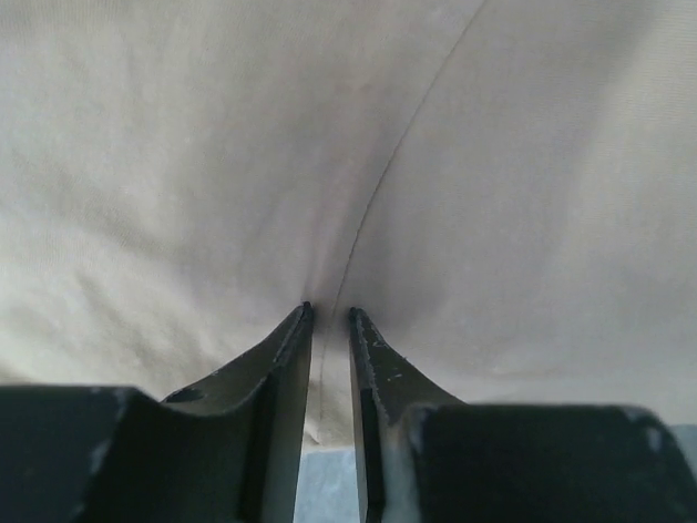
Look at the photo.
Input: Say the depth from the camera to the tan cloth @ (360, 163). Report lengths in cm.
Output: 12.8
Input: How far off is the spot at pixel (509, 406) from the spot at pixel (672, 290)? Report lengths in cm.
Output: 13.9
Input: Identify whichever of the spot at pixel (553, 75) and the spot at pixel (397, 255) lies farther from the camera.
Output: spot at pixel (397, 255)
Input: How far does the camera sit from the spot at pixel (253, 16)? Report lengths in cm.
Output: 11.1
